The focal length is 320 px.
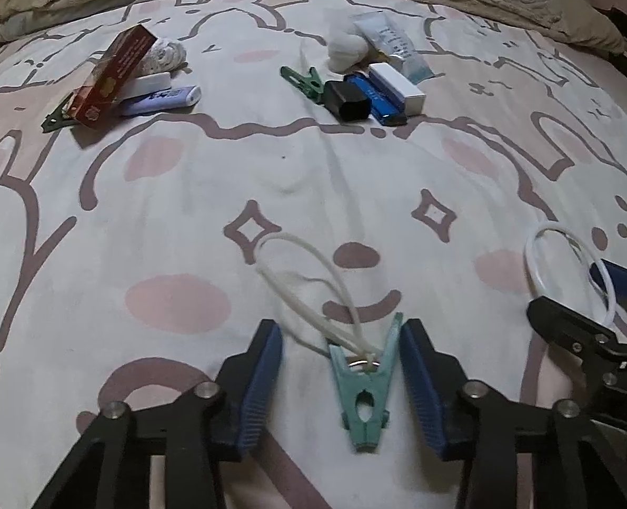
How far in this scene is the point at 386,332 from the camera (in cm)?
12.7

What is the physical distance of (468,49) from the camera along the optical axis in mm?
367

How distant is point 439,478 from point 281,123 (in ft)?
0.702

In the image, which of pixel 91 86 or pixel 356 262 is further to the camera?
pixel 91 86

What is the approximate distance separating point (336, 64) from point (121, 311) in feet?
0.876

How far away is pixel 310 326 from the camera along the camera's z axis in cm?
12.7

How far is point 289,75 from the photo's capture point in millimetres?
238

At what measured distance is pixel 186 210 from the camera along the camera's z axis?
158 mm

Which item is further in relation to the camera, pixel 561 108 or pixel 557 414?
pixel 561 108

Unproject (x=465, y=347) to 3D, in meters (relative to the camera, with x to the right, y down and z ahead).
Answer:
(0.064, 0.041, 0.124)

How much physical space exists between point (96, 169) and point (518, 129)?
356mm

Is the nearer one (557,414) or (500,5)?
(557,414)

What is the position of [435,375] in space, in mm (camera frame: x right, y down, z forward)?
(35, 35, 84)

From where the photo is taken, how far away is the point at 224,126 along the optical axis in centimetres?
19.8

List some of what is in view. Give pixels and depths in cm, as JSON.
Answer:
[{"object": "white box", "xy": [397, 88], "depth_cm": 22.3}, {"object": "black case", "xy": [348, 101], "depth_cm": 20.2}, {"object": "red box", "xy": [112, 78], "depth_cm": 18.4}, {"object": "teal clothespin", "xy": [368, 385], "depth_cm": 11.2}]

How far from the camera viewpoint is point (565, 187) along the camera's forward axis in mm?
203

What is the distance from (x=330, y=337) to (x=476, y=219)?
0.110 m

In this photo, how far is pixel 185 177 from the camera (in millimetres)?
171
